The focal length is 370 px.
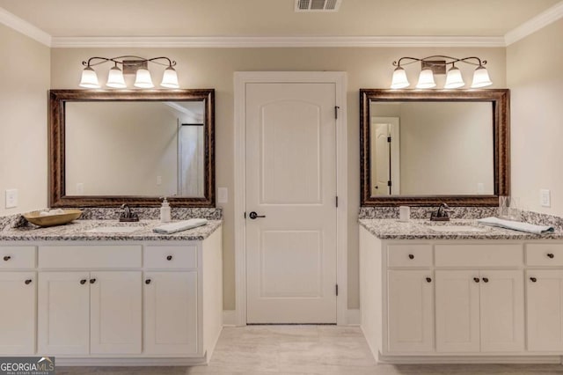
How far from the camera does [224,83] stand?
3021 mm

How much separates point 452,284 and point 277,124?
67.7 inches

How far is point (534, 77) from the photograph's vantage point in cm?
273

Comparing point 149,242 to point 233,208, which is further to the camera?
point 233,208

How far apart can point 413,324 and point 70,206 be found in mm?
2719

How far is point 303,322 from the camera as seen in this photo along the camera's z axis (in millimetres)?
3049

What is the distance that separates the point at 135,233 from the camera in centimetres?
238

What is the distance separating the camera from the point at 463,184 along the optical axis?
10.0ft

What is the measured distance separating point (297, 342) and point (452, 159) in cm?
189

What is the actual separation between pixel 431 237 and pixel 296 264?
3.64ft

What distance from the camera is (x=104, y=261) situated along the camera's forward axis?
2352mm

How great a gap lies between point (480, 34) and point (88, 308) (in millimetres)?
3466

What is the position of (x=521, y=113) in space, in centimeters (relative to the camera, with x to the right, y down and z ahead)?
(185, -57, 289)

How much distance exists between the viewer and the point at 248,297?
305 cm

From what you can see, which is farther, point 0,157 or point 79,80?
point 79,80

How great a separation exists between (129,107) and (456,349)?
2949mm

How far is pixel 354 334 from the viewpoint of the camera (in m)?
2.89

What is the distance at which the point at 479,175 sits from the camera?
10.0ft

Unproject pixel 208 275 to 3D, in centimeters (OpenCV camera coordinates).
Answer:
(-50, 60, 256)

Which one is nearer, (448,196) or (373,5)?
(373,5)

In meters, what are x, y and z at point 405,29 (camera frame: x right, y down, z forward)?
(0.95, -1.20, 2.85)
